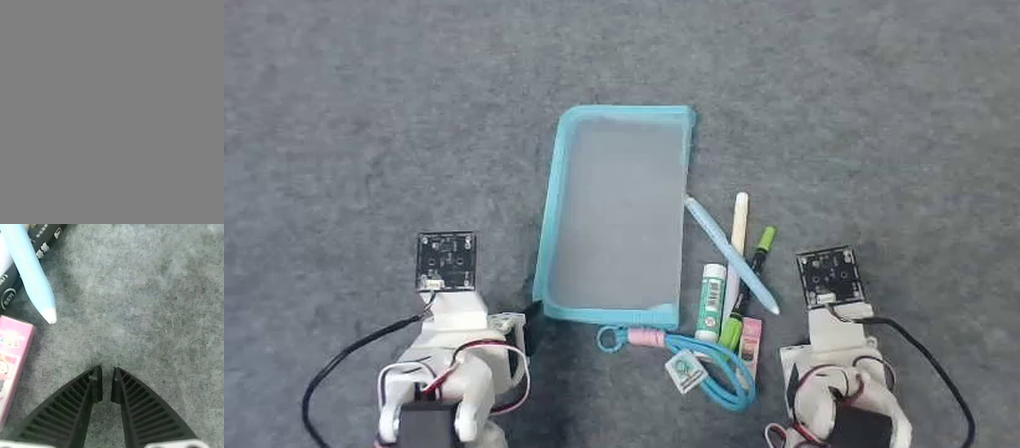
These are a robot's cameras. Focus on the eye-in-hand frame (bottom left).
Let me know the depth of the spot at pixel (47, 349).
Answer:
13.5 cm.
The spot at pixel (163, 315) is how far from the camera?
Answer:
14.5 cm.
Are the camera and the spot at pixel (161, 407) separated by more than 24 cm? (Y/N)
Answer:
N.
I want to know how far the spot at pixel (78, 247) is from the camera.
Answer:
14.2 cm.
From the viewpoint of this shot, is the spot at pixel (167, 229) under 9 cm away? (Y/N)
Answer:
N.
